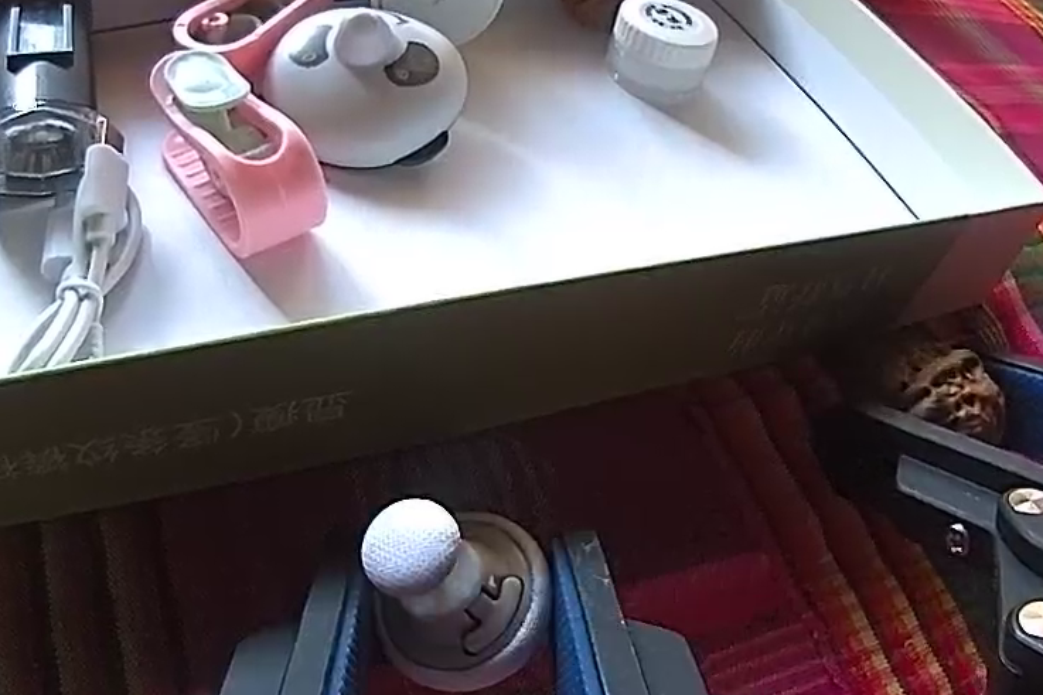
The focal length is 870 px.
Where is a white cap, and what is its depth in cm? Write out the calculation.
Location: (661, 48)
Edge pixels: (611, 28), (708, 69)
Size in the image = √((708 − 611)² + (69 − 28)²) = 105 px
Actual size ≈ 2.7 cm
Depth = focal length × actual size / size in the image = 870 × 2.7 / 105 = 22.4 cm
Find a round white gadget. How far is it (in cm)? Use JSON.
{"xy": [367, 78], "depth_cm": 17.7}
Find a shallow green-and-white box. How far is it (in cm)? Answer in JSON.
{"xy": [319, 387], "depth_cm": 11.8}
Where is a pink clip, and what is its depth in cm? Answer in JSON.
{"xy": [231, 145], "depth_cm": 15.9}
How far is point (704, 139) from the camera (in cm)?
21.0
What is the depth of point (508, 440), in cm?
14.7
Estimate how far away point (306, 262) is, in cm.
16.5
